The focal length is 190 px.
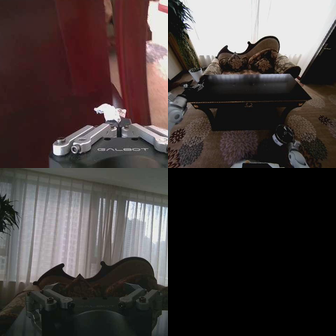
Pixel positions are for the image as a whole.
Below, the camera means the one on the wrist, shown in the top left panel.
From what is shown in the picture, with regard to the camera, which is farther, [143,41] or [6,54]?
[6,54]

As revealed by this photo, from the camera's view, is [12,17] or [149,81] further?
[149,81]

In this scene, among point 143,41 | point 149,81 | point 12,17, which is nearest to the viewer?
point 143,41

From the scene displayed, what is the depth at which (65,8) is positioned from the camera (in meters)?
0.69

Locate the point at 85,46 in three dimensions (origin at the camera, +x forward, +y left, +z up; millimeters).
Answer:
(776, -9, 159)

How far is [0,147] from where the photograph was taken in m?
0.71

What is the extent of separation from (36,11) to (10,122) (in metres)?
0.46

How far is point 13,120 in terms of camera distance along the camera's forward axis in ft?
2.67

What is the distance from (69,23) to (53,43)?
9.9 centimetres

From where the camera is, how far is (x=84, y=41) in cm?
76.4

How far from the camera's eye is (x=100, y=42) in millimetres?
783

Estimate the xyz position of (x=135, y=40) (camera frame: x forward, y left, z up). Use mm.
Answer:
(411, -118, 101)

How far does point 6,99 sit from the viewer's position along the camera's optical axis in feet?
2.63

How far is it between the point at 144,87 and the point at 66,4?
16.87 inches

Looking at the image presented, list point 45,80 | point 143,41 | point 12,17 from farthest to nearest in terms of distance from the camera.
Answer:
point 45,80 → point 12,17 → point 143,41

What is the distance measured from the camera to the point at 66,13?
695mm

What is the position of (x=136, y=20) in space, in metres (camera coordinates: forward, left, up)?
(0.383, -0.114, 0.137)

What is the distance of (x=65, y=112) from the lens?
31.74 inches

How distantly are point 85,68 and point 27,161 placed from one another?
0.42 meters

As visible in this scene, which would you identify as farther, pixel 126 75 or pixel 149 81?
pixel 149 81

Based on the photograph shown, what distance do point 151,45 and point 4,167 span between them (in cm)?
119.6

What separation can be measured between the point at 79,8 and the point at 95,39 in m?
0.14

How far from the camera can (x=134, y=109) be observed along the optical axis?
50.3 cm
